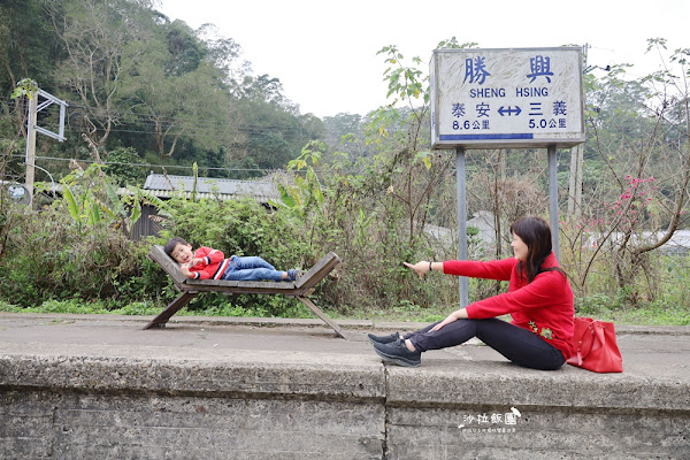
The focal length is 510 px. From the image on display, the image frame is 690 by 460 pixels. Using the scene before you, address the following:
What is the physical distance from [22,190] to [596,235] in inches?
342

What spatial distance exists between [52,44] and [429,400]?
125 ft

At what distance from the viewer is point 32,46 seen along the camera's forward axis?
31516 millimetres

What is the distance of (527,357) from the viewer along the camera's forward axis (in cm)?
278

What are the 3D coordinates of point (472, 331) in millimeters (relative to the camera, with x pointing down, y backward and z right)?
(575, -2877, 718)

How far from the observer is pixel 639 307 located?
7258 mm

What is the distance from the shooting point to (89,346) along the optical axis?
3.01 metres

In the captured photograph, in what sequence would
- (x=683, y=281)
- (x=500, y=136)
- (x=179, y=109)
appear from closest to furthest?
(x=500, y=136)
(x=683, y=281)
(x=179, y=109)

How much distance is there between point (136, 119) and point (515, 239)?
34294mm

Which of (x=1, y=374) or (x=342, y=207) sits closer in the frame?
(x=1, y=374)

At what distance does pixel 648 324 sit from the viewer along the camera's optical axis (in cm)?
614

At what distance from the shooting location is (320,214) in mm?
7246

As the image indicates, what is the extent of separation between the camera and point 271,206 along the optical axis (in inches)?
301

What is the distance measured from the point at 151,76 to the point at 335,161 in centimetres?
2930

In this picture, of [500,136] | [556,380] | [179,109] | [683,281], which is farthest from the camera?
[179,109]

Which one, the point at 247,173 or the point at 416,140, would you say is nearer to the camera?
the point at 416,140

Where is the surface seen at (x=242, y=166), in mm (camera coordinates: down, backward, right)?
(-4758, -37938, -7673)

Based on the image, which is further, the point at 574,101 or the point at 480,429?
the point at 574,101

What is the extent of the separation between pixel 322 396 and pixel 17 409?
166 centimetres

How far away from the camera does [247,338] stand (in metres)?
4.71

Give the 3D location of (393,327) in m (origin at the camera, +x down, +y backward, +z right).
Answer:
(1.10, -5.77, 0.55)

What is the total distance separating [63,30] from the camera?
32.7m

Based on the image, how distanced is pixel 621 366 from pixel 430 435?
43.8 inches
